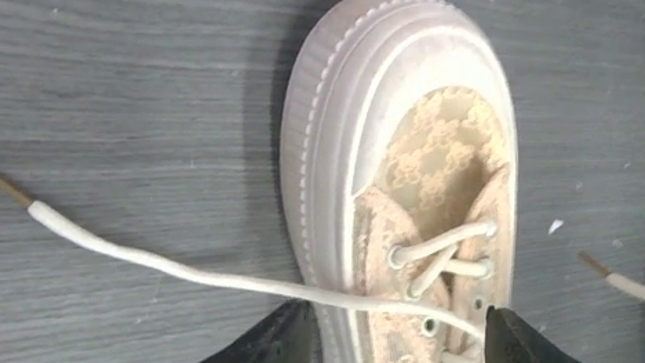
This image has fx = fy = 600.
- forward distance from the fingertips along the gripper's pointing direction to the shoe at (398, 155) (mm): 80
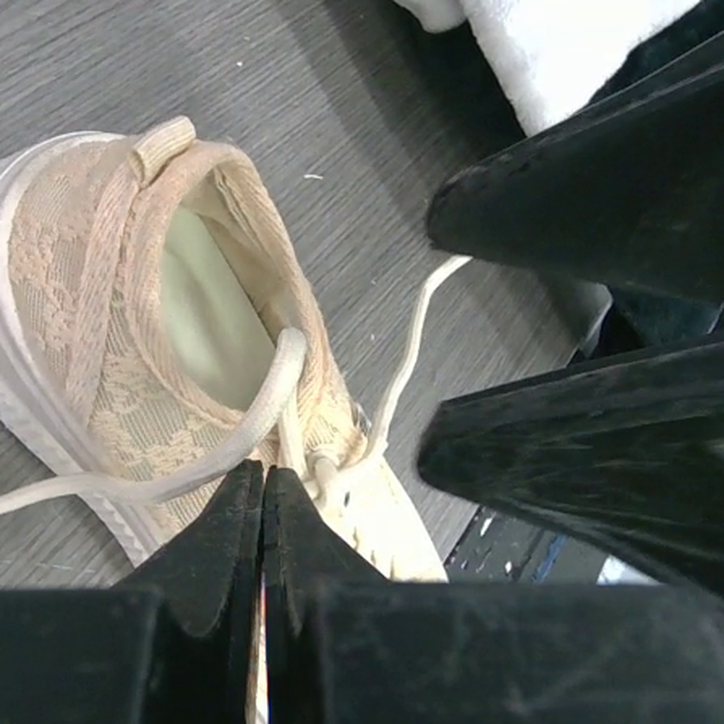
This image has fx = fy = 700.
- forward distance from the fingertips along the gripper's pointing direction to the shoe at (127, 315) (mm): 24
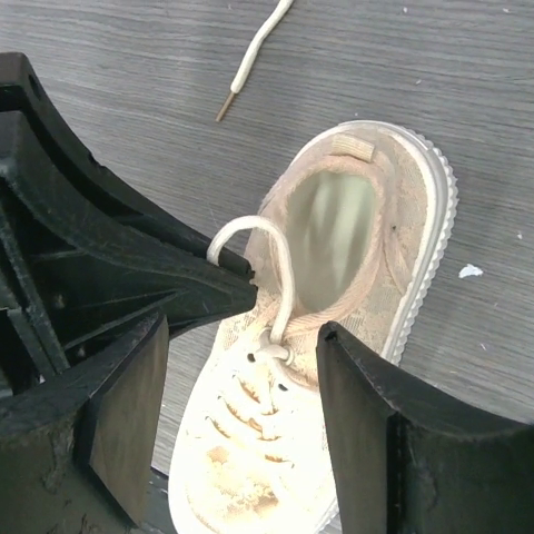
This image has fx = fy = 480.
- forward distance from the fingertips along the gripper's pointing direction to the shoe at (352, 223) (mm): 50
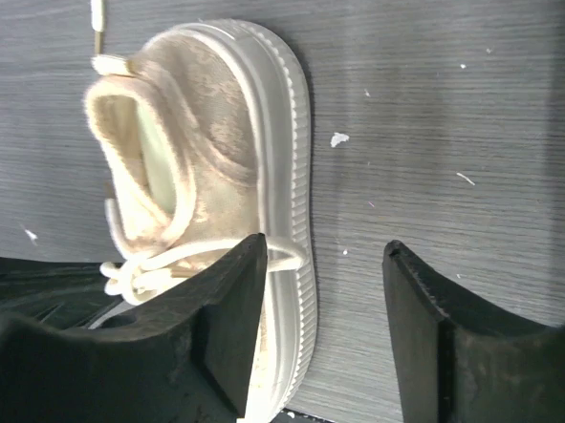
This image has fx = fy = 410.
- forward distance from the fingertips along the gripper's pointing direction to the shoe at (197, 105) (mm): 48
